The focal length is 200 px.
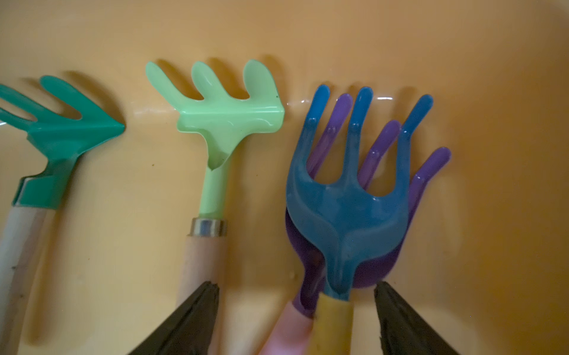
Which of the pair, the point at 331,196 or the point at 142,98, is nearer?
the point at 331,196

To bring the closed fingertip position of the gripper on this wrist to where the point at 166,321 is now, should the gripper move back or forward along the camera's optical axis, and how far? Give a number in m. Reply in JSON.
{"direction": "back", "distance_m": 0.025}

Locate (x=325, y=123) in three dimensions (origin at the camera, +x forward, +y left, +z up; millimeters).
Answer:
(130, -24, 33)

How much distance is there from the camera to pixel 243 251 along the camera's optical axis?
12.0 cm

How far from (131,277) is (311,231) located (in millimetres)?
114

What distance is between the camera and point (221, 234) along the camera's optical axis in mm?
111

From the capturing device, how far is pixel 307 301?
10.7cm

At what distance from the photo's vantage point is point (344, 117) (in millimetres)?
127

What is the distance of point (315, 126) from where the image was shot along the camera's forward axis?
0.424 ft

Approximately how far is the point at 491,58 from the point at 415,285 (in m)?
0.118

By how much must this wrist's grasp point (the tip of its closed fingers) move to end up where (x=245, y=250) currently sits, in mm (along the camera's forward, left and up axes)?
(25, 26, 10)

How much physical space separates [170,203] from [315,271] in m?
0.099

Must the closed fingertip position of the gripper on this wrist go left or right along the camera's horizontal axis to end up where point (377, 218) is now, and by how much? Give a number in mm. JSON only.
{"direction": "right", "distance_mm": 47}

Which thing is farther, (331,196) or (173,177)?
(173,177)

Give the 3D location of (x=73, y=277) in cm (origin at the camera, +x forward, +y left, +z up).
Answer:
(12.5, 13.4, -5.8)

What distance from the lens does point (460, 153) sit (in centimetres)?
12.1

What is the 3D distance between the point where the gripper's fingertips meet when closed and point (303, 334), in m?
0.024

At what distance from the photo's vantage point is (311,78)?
121mm

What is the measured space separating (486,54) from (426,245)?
0.321 feet

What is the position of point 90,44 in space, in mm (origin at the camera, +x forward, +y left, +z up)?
(105, 105, 66)

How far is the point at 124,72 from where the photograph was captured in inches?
4.66

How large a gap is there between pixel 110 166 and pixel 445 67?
8.55 inches

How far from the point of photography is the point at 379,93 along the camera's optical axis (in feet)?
0.420

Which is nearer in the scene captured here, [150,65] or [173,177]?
[150,65]

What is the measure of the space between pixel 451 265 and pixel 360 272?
5.2 centimetres
